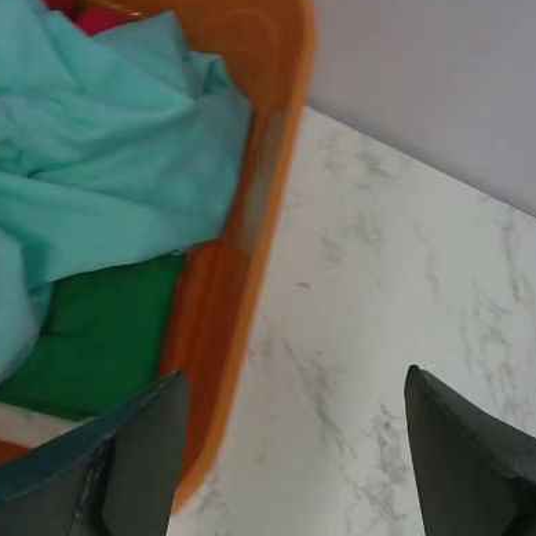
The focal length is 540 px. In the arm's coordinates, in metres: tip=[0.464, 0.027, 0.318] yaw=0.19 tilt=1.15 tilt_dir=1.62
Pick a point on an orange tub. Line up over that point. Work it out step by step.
Orange tub: pixel (256, 25)
Where the gripper would land: (214, 418)
Gap right in the picture ≈ 0.025 m
Gap up in the picture ≈ 0.279 m
Picture right, in the arm's axes = (cos(yaw), sin(yaw)) = (cos(0.19), sin(0.19)) = (0.982, 0.189)
Picture up, in the arm's axes = (-sin(yaw), cos(yaw)) = (-0.189, 0.982)
Move = gap right * picture right + gap up * picture up = 0.025 * (0.982, 0.189) + 0.279 * (-0.189, 0.982) = (-0.028, 0.279) m
New position = tip + move = (0.464, 0.027) + (-0.028, 0.279) = (0.436, 0.306) m
Length of the move = sqrt((-0.028)^2 + 0.279^2) = 0.280 m
Lined up already (within 0.02 m)? 0.280 >= 0.02, so no
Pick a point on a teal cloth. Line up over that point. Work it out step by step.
Teal cloth: pixel (31, 153)
Where the gripper would land: (214, 418)
Gap right in the picture ≈ -0.110 m
Gap up in the picture ≈ 0.158 m
Picture right, in the arm's axes = (cos(yaw), sin(yaw)) = (cos(0.19), sin(0.19)) = (0.982, 0.189)
Picture up, in the arm's axes = (-sin(yaw), cos(yaw)) = (-0.189, 0.982)
Move = gap right * picture right + gap up * picture up = -0.110 * (0.982, 0.189) + 0.158 * (-0.189, 0.982) = (-0.138, 0.134) m
New position = tip + move = (0.464, 0.027) + (-0.138, 0.134) = (0.326, 0.161) m
Length of the move = sqrt((-0.138)^2 + 0.134^2) = 0.192 m
Lined up already (within 0.02 m)? 0.192 >= 0.02, so no
